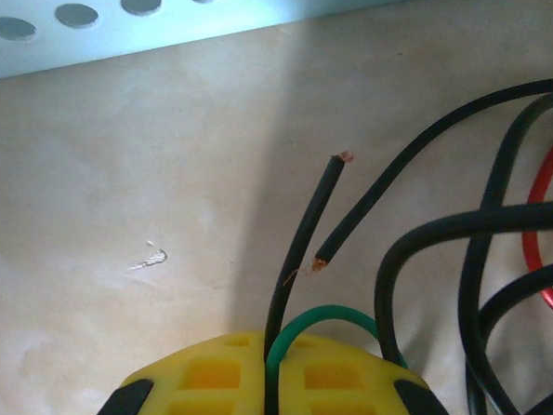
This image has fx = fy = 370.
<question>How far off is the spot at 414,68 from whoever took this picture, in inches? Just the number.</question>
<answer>3.7</answer>
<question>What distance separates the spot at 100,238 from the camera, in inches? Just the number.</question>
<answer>3.6</answer>
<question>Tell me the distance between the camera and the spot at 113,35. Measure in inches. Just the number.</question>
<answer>3.5</answer>
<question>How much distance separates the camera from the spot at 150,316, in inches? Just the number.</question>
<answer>3.4</answer>
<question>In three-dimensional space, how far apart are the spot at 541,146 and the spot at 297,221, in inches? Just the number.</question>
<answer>2.5</answer>
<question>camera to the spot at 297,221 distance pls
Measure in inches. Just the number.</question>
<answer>3.5</answer>
